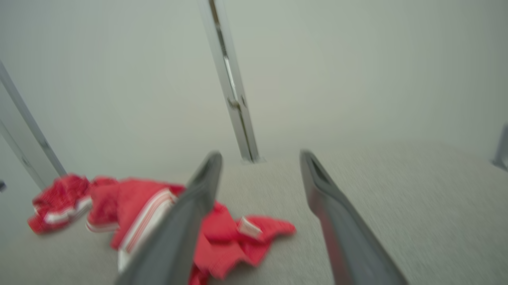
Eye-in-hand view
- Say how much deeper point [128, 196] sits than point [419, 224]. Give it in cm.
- about 3.9 cm
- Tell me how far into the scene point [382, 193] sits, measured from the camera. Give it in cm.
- about 31.4 cm
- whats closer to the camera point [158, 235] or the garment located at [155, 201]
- point [158, 235]
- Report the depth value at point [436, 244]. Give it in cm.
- about 22.2 cm
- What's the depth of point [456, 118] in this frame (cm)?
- about 68.4 cm
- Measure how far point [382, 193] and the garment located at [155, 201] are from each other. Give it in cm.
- about 35.0 cm
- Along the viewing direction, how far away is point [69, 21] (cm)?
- about 72.1 cm
